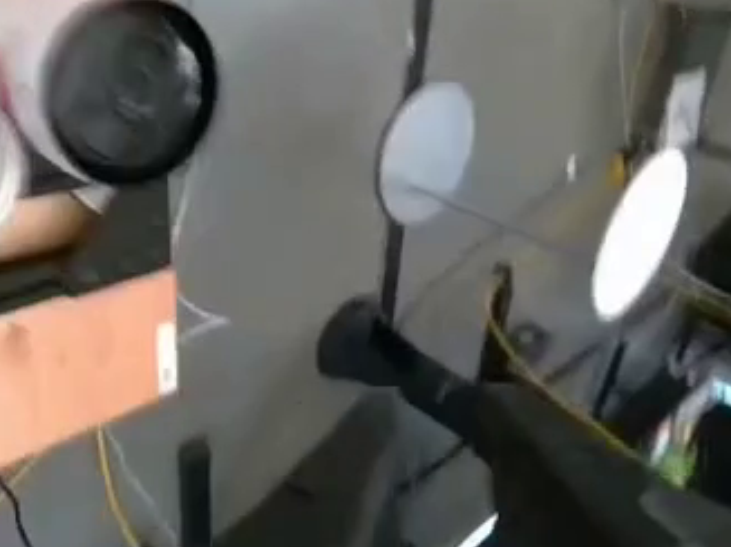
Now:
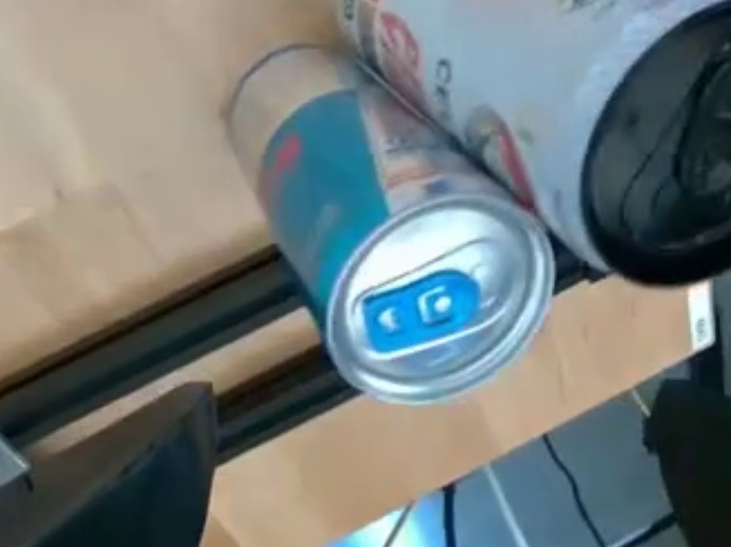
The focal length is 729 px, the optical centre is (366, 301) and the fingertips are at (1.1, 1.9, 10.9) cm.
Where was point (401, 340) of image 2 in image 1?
out of view
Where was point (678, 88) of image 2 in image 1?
[115, 40]
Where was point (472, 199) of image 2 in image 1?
out of view
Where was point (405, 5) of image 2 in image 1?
out of view
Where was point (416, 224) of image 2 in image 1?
out of view
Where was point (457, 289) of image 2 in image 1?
out of view
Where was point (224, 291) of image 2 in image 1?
out of view
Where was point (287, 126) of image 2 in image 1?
out of view
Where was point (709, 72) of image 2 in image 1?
[134, 37]
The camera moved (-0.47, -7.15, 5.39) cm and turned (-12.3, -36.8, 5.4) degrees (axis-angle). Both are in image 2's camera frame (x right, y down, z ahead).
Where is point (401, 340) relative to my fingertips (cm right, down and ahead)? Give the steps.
In image 1: out of view, so can't triangulate
Depth ≈ 15.4 cm
Right of the camera = (x − centre x) × depth / focal length = (401 − 366) × 15.4 / 729 = 0.7 cm
Down from the camera = (y − centre y) × depth / focal length = (340 − 301) × 15.4 / 729 = 0.8 cm
Offset = (right, down, depth) − fingertips = (0.7, 0.8, 15.4) − (1.1, 1.9, 10.9) = (-0.4, -1.1, 4.5) cm
Between the fingers? no
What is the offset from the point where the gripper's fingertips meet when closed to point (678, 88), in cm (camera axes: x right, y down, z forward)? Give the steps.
In image 1: (115, 40)
Lens distortion: small
Without the rotation = (115, 40) rotated by (12.3, 36.8, -5.4) degrees = (566, -147)
Parallax in y = -147 − 88 = -235 px
Pixels from centre = -147 − 301 = -448 px
Depth = (focal length × move down − pixels from centre × move ahead) / parallax = (729 × (-7.15) − (-448) × 5.39) / (-235) = (-5212.35 − (-2414.72)) / (-235) = -2797.63 / (-235) = 11.9 cm
Right of the camera = (x − centre x) × depth / focal length = (678 − 366) × 11.9 / 729 = 5.1 cm
Down from the camera = (y − centre y) × depth / focal length = (88 − 301) × 11.9 / 729 = -3.5 cm
Offset = (right, down, depth) − fingertips = (5.1, -3.5, 11.9) − (1.1, 1.9, 10.9) = (4.0, -5.4, 1.0) cm
Between the fingers? no
